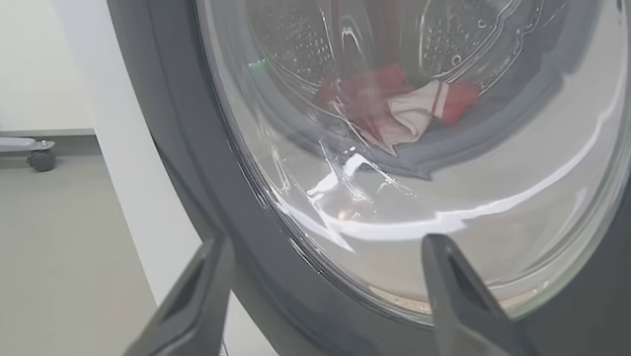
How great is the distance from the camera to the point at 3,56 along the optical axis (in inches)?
39.41

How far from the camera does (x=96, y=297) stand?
2.517 ft

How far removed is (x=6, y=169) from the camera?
3.801ft

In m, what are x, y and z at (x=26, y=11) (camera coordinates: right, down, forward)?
(-0.573, -0.329, 0.946)

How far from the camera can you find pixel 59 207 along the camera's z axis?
100.3 centimetres

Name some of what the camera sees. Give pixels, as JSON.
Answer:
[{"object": "clothes", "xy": [398, 105]}]

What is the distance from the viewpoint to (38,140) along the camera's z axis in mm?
1146

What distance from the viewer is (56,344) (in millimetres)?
688

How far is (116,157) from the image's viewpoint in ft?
1.483

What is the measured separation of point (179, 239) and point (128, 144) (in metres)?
0.116

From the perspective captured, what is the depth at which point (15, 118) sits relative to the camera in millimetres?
1088

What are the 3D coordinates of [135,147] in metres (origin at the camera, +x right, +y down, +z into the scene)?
(-0.164, -0.027, 0.445)
